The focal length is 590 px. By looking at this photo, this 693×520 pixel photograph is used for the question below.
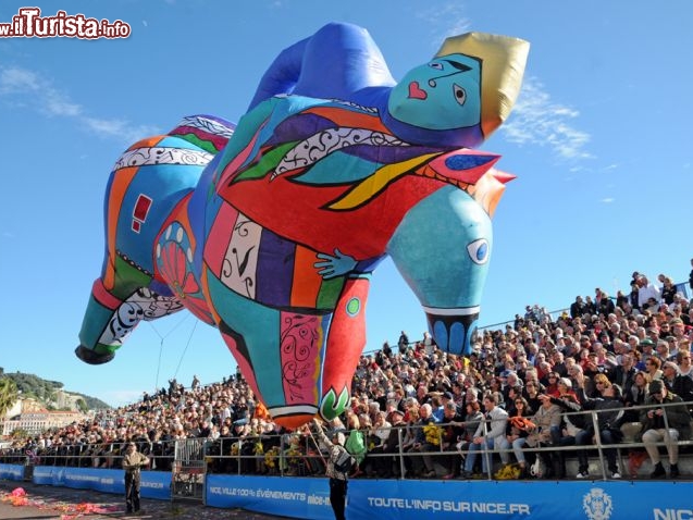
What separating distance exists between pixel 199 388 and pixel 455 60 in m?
23.6

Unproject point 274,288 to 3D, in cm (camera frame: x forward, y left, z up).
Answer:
(696, 84, -34)

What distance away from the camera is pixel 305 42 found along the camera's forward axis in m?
8.56

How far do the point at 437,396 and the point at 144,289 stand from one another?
5984mm

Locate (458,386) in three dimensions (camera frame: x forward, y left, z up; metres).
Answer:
(10.47, -1.98, -2.24)

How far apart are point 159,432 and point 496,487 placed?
37.9 ft

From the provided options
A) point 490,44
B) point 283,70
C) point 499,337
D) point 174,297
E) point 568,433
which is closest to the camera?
point 490,44

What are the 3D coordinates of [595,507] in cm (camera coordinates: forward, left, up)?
(616, -261, -259)

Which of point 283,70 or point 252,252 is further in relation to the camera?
point 283,70

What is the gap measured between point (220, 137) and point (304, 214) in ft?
15.9

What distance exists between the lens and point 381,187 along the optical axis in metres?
6.08

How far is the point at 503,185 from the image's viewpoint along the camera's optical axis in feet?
20.5

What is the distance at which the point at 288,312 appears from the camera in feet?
22.9

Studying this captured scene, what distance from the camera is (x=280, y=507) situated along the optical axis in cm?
1032

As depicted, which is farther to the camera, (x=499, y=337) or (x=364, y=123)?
(x=499, y=337)

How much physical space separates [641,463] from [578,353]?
10.8 feet

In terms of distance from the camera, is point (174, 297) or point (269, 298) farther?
point (174, 297)

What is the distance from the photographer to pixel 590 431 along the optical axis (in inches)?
254

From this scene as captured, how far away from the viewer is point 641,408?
588 cm

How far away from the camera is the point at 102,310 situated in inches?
458

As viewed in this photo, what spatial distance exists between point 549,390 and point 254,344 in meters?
3.71

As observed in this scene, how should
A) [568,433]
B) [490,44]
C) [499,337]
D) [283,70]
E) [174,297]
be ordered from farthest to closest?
[499,337] > [174,297] > [283,70] > [568,433] > [490,44]

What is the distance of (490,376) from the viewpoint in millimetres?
10892
